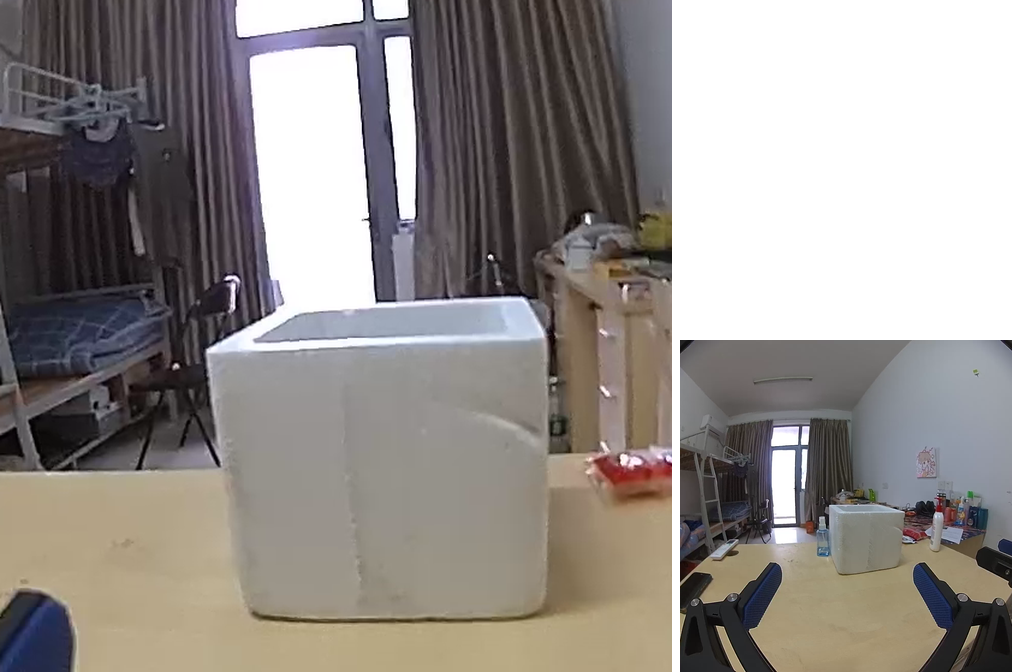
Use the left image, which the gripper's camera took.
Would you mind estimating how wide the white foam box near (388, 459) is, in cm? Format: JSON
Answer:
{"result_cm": 17.3}
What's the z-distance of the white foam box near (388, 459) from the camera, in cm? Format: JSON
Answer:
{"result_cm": 37.7}
